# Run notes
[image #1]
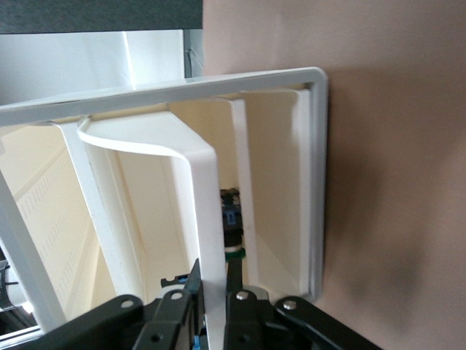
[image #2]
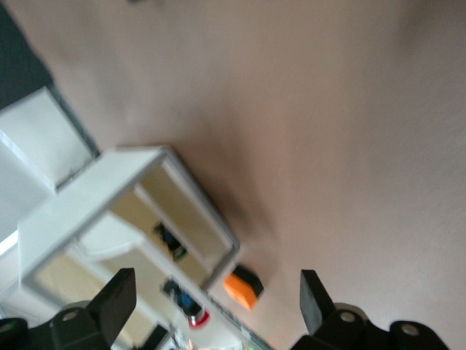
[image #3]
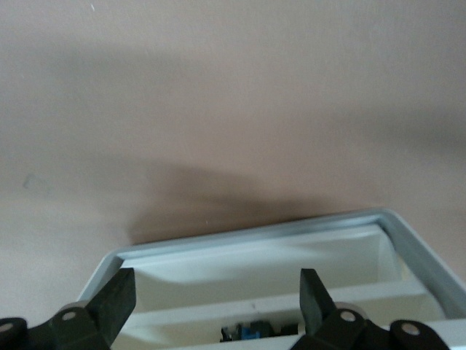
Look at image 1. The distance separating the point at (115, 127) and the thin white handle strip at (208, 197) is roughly 3.7 inches.
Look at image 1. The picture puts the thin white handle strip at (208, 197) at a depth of 5.1 inches.
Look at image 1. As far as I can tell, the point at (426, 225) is 7.9 inches from the camera.
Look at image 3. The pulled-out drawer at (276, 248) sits 10.5 inches from the camera.
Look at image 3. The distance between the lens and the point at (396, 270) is 9.3 inches.
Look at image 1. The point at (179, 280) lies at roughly 10.8 inches from the camera.
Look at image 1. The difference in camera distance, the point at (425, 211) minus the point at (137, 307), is 3.5 inches.
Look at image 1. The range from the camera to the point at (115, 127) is 7.2 inches.
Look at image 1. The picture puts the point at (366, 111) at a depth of 9.2 inches.
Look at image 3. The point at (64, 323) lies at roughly 4.0 inches from the camera.
